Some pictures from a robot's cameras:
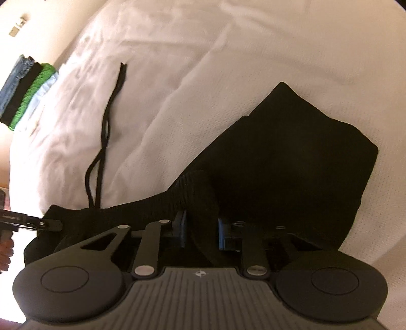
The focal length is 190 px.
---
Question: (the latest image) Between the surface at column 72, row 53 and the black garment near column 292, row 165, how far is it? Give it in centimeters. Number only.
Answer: 80

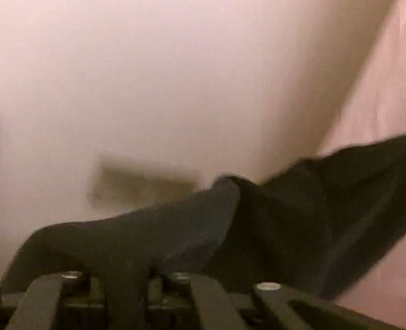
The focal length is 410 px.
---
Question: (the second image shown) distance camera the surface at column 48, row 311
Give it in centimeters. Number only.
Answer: 8

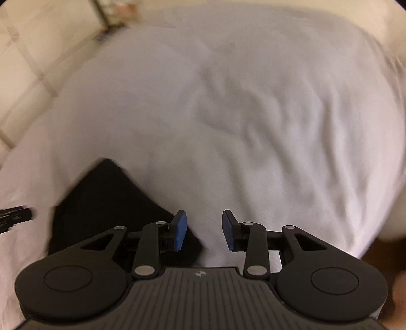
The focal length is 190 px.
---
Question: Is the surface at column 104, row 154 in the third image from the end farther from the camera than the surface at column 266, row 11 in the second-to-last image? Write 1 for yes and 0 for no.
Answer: 0

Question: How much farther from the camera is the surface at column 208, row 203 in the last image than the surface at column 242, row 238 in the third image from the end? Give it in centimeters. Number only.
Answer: 14

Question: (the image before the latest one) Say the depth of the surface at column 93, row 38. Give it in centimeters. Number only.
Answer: 46

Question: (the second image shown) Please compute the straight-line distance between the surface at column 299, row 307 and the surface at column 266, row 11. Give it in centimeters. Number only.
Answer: 49

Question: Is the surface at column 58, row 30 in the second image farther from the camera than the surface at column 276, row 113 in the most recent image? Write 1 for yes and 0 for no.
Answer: 1

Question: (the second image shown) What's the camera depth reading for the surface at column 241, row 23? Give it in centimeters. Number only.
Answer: 51

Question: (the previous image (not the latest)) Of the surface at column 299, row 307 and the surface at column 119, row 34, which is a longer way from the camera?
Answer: surface at column 119, row 34

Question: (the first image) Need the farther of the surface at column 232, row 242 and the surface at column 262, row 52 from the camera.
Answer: surface at column 262, row 52

